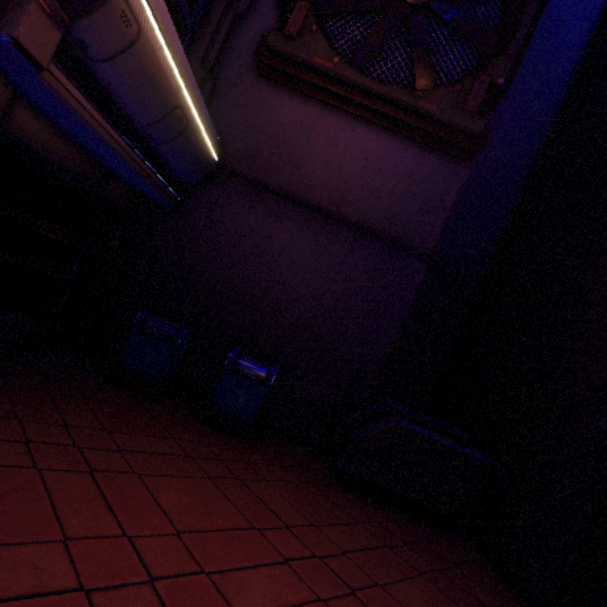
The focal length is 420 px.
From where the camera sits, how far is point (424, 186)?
8094 millimetres

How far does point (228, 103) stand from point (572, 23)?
772 centimetres

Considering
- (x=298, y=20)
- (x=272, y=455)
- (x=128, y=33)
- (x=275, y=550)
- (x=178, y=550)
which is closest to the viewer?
(x=178, y=550)

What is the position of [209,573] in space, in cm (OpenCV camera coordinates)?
(-69, 196, 297)

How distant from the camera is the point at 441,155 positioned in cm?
814

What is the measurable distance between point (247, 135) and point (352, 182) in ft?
7.21

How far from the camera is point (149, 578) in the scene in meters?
2.66

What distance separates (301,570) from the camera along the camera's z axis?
3.55 metres

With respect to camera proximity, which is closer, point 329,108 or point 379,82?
point 379,82

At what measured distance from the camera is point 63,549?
8.41 feet

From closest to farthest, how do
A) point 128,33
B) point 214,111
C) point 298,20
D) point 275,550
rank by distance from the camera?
point 275,550, point 128,33, point 298,20, point 214,111

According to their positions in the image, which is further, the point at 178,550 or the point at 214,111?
the point at 214,111

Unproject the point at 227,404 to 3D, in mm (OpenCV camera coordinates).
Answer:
(-1238, 1627, 6687)

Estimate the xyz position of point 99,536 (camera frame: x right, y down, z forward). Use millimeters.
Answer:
(-1426, 1623, 2828)

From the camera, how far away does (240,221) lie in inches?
314

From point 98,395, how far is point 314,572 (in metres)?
3.56

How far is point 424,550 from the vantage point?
17.1 ft

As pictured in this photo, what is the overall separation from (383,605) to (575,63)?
39.9 ft

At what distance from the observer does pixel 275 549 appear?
369 centimetres

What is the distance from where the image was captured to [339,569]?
3856 millimetres

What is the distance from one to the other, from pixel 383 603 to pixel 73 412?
369 centimetres

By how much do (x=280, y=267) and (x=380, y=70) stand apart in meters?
3.91
